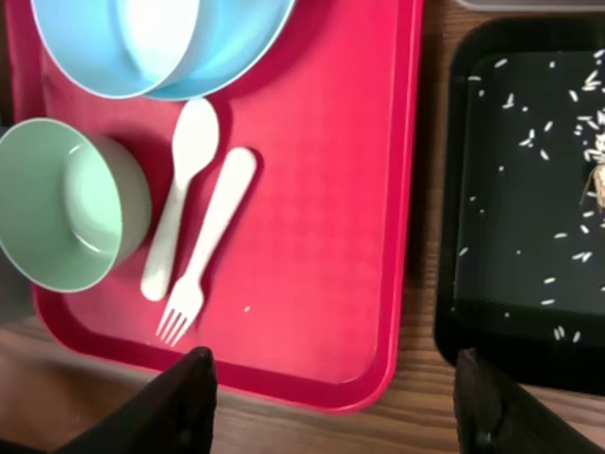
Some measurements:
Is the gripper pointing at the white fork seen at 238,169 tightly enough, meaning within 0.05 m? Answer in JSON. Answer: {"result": false}
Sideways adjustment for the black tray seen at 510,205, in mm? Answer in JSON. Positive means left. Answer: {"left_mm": -101}
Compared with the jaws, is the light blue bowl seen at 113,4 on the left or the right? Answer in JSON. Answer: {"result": "left"}
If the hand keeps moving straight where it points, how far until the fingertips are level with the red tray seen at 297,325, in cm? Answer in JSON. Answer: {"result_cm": 17.5}
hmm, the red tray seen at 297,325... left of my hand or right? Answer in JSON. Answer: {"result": "left"}
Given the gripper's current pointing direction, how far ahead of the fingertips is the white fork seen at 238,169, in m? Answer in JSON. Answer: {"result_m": 0.206}
